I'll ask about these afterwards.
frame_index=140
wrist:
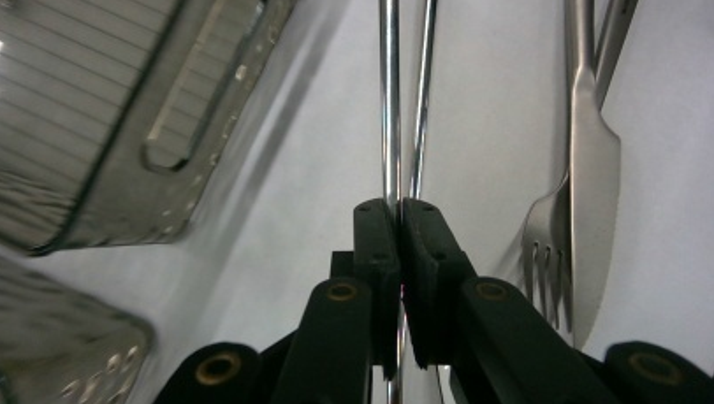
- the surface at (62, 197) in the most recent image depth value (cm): 18
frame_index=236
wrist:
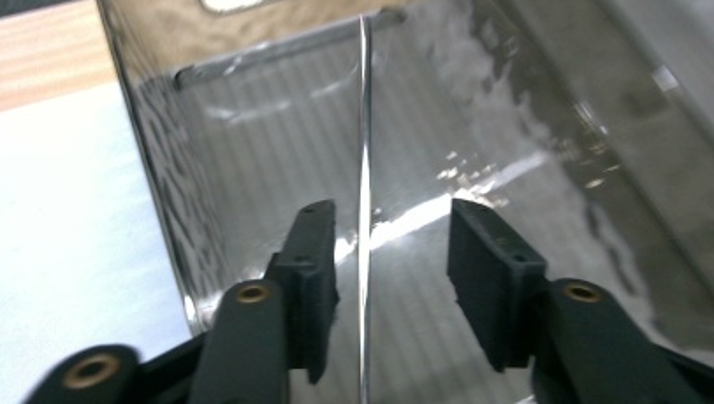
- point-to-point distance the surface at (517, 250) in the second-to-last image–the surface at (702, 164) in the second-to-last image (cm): 10
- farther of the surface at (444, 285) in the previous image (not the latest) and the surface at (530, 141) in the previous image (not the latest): surface at (530, 141) in the previous image (not the latest)
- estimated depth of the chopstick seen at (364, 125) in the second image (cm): 22
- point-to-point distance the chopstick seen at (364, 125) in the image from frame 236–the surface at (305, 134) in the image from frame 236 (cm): 3
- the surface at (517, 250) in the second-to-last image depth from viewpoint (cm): 18
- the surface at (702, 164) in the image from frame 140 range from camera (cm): 18
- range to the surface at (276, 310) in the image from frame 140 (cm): 18
